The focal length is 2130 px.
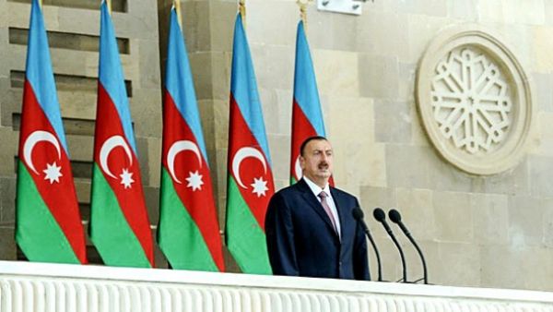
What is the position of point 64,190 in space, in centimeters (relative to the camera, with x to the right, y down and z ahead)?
(-122, 20, 1229)

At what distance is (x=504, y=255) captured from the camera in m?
14.3

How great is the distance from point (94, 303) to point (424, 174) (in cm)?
490

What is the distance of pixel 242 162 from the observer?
13023 millimetres

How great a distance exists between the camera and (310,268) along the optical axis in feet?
35.4

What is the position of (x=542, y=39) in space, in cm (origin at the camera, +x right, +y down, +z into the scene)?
(184, -81, 1475)

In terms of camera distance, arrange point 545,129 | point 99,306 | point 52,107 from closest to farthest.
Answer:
point 99,306 < point 52,107 < point 545,129

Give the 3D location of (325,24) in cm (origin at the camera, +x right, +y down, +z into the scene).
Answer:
(32, -86, 1396)

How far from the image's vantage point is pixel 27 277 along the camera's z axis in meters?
9.50

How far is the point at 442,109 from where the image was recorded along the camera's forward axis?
47.0 feet

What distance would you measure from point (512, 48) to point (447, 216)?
1.32 metres

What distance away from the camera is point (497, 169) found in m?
14.4

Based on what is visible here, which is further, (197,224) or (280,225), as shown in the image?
(197,224)

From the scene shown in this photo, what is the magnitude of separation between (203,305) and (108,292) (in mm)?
497

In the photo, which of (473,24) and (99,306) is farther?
(473,24)

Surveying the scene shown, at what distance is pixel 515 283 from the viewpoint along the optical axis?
47.0ft

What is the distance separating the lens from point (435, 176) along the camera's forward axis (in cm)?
1421

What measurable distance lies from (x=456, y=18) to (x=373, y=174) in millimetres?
1316

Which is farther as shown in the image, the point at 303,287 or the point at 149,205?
the point at 149,205

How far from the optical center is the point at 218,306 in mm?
9977

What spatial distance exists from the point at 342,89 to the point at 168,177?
5.51 feet

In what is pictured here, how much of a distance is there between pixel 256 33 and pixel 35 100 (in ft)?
6.00

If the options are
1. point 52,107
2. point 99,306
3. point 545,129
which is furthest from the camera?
point 545,129
